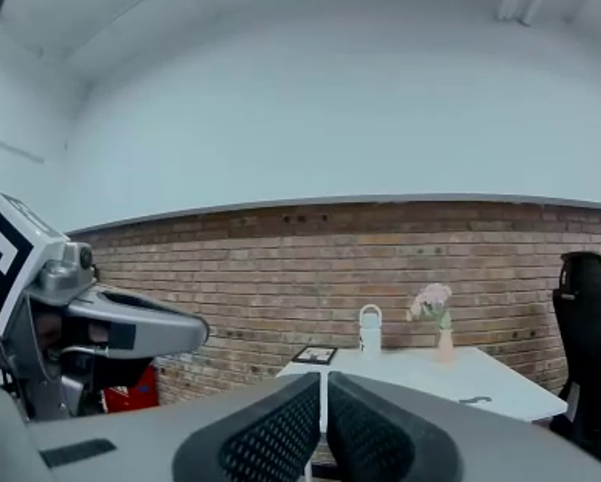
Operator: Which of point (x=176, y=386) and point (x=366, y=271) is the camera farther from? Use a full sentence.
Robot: Of point (x=176, y=386) and point (x=366, y=271), the more distant from the viewpoint is point (x=176, y=386).
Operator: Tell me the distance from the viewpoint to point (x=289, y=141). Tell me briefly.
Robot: The camera is separated from point (x=289, y=141) by 42.6 in.
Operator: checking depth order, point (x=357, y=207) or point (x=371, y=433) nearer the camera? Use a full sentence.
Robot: Measured from the camera, the closer of point (x=357, y=207) and point (x=371, y=433) is point (x=371, y=433).
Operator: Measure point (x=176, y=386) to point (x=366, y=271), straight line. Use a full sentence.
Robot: The direct distance between point (x=176, y=386) and point (x=366, y=271) works out to 51.1 in.
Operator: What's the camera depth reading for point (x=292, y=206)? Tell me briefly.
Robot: Point (x=292, y=206) is at a depth of 46.5 in.
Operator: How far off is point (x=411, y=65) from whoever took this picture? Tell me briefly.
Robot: The photo places point (x=411, y=65) at a depth of 39.7 in.
